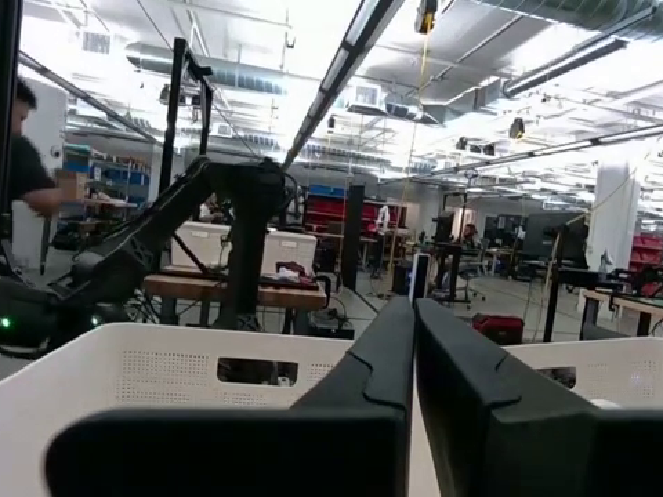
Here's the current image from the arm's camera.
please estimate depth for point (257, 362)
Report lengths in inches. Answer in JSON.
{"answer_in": 18.5}
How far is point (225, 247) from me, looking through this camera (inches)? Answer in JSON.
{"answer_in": 83.3}
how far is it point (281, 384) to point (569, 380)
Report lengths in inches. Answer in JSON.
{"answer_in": 13.0}
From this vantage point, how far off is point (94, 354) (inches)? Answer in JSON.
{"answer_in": 16.5}
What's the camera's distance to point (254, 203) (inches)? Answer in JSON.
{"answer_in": 26.6}
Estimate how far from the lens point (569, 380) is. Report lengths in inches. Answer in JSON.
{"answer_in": 19.6}
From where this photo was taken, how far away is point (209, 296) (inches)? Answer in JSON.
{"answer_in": 72.5}
